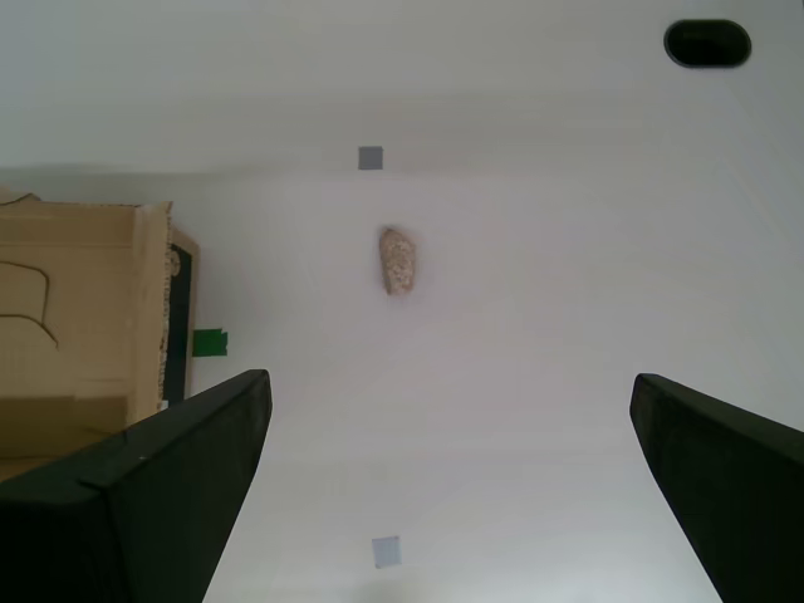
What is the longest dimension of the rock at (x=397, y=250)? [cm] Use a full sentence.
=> Physically, the rock at (x=397, y=250) is about 6.2 cm in length.
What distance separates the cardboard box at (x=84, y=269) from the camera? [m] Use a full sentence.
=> The range from the camera to the cardboard box at (x=84, y=269) is 0.454 m.
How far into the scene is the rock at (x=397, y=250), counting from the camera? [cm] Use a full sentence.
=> Measured from the camera, the rock at (x=397, y=250) is 45.9 cm away.
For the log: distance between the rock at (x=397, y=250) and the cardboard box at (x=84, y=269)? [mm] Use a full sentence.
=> Taking depth into account, the rock at (x=397, y=250) and the cardboard box at (x=84, y=269) are 291 mm apart.
